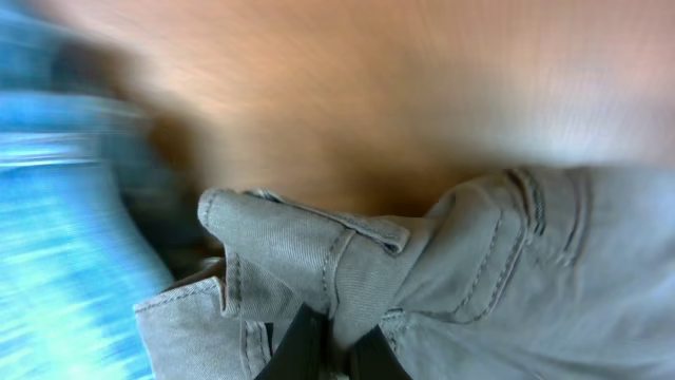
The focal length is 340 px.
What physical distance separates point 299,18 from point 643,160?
26.2cm

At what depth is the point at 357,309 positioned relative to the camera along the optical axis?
0.262ft

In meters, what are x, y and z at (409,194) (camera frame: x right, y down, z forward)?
(0.046, 0.003, 0.223)

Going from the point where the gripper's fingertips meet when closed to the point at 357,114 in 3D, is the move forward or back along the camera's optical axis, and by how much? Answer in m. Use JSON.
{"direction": "forward", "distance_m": 0.113}

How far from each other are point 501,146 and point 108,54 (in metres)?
0.240

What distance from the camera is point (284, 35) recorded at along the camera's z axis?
7.60 inches

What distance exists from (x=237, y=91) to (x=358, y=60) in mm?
72

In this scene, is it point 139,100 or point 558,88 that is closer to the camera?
point 139,100

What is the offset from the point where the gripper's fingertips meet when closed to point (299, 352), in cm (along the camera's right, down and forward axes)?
(-0.6, -0.4, -3.2)

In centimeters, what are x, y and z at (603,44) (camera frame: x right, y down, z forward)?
(17.7, -9.7, 22.6)

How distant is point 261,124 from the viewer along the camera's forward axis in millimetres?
200

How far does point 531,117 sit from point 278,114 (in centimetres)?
16.5

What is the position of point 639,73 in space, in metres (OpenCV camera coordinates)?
(0.208, -0.081, 0.234)

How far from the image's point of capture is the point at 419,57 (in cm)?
20.8

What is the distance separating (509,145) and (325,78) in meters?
0.130

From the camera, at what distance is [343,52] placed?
0.656 feet

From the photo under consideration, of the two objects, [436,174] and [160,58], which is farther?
[436,174]

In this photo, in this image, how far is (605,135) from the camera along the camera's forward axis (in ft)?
0.783

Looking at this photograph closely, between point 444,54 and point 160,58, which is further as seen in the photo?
point 444,54

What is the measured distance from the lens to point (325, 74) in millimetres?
201

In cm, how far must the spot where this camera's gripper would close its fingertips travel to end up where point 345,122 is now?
13.5

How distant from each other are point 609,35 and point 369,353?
0.895 ft

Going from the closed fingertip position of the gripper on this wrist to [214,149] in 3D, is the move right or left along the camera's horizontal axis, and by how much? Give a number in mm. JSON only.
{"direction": "left", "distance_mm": 71}

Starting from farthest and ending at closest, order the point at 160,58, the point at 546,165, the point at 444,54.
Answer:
the point at 546,165 > the point at 444,54 > the point at 160,58

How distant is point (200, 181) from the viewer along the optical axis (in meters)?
0.200

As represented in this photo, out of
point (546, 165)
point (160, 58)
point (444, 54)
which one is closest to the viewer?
point (160, 58)

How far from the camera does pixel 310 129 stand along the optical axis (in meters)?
0.205
